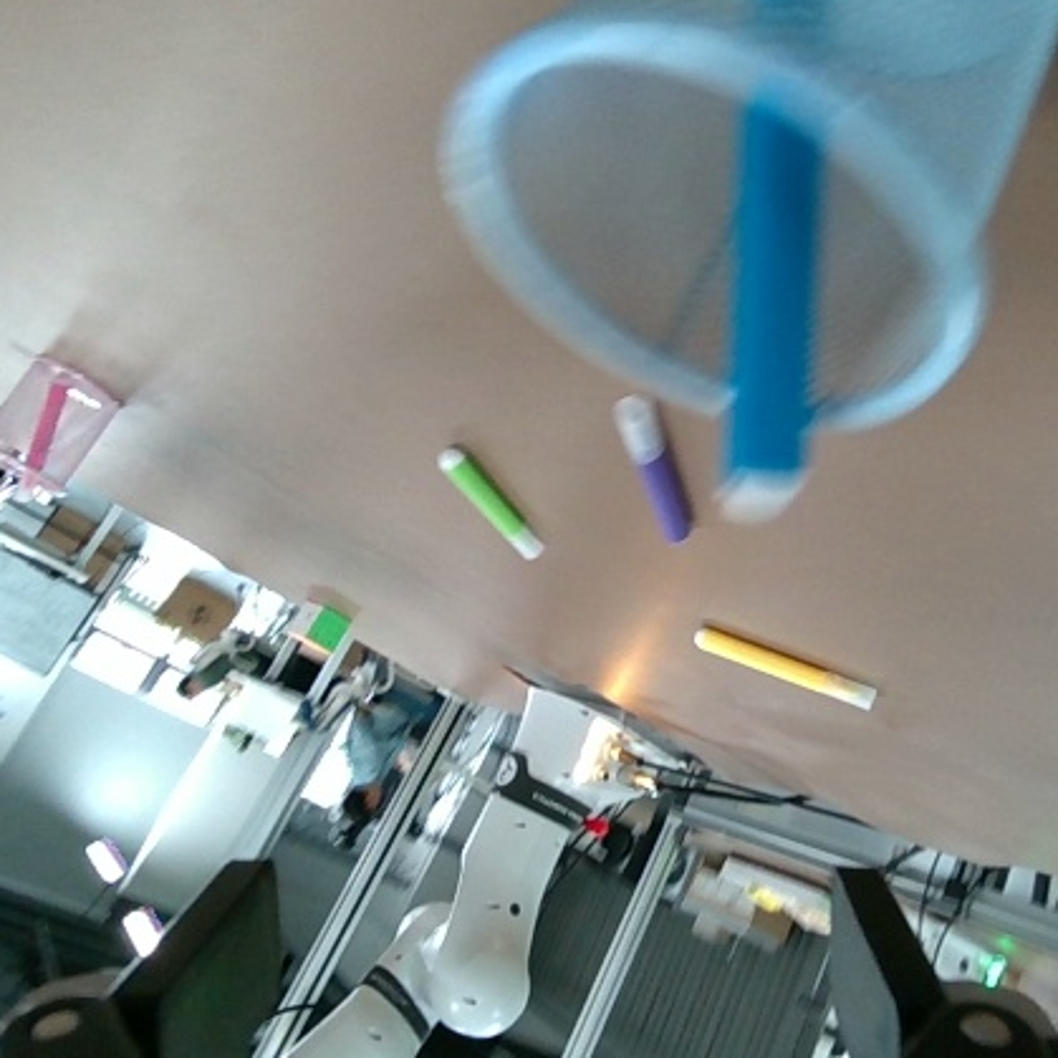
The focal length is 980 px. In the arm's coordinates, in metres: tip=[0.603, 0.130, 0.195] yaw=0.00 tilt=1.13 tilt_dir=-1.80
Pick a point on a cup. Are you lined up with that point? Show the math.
Cup: at (571, 205)
Spot straight below the gripper: (831, 305)
Gap right in the image ≈ -0.053 m
Gap up in the image ≈ 0.021 m
Image right, in the arm's axes = (cos(yaw), sin(yaw)) = (cos(0.00), sin(0.00)) = (1.000, 0.000)
Image up, in the arm's axes = (-sin(yaw), cos(yaw)) = (0.000, 1.000)
Move = gap right × image right + gap up × image up = -0.053 × (1.000, 0.000) + 0.021 × (0.000, 1.000) = (-0.053, 0.021) m
Goal = tip + move = (0.603, 0.130) + (-0.053, 0.021) = (0.550, 0.151) m
Distance to move = √((-0.053)² + 0.021²) = 0.057 m
Lined up (within 0.02 m)? 0.057 ≥ 0.02, so no
